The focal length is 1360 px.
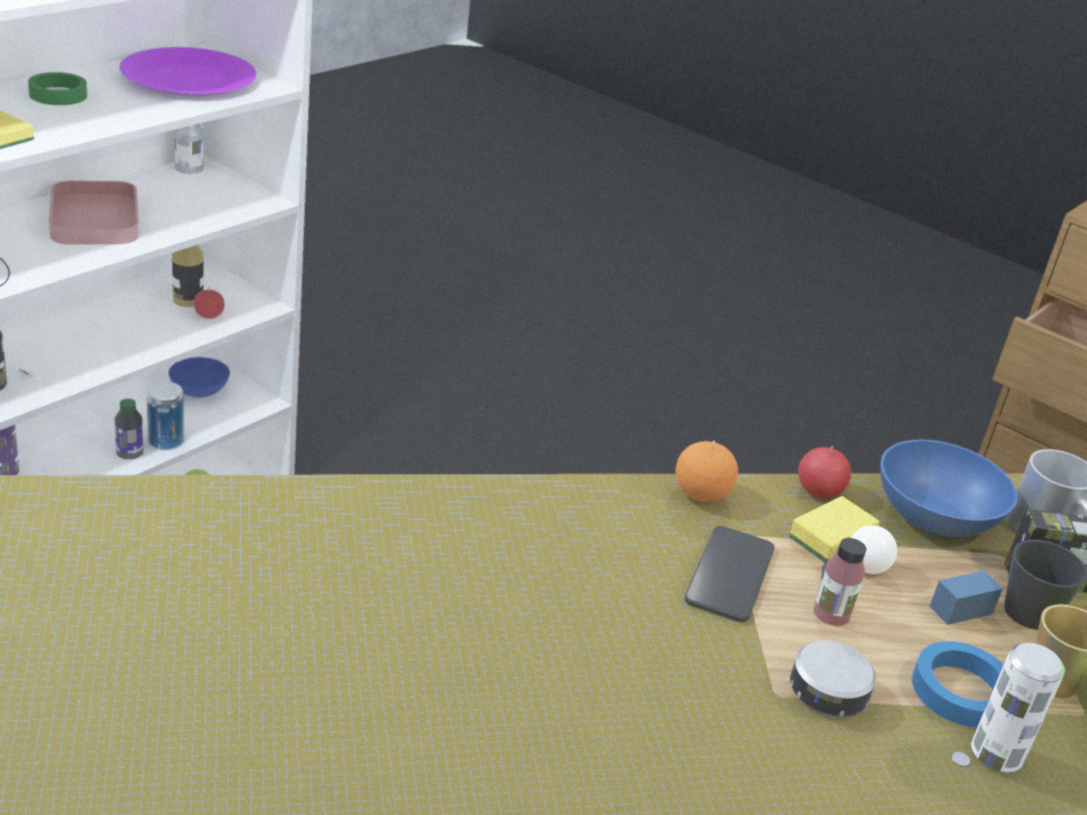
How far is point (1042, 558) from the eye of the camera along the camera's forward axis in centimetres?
160.1

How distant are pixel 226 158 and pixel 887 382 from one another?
1.957 m

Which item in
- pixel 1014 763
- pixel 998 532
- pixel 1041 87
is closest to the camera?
pixel 1014 763

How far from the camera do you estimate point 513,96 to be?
531.2 centimetres

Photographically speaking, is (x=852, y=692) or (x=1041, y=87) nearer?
(x=852, y=692)

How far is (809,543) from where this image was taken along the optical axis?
164.1cm

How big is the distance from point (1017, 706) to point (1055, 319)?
183.2 centimetres

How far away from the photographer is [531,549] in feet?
5.188

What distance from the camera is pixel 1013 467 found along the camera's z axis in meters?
3.031

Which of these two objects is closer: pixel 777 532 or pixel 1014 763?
pixel 1014 763

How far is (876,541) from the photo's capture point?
1592 millimetres

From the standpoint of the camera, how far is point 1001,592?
157.1cm

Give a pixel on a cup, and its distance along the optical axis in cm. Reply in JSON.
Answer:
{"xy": [1035, 591], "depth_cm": 154.1}

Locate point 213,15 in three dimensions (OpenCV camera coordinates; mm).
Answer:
(-626, -743, 2586)

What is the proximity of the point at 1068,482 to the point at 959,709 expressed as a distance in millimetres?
464

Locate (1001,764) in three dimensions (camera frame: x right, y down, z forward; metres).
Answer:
(0.459, 0.358, 1.366)

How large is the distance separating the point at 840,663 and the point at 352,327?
242.2cm

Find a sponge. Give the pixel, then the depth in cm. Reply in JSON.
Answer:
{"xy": [830, 527], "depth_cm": 164.5}

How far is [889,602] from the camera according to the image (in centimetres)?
158.3
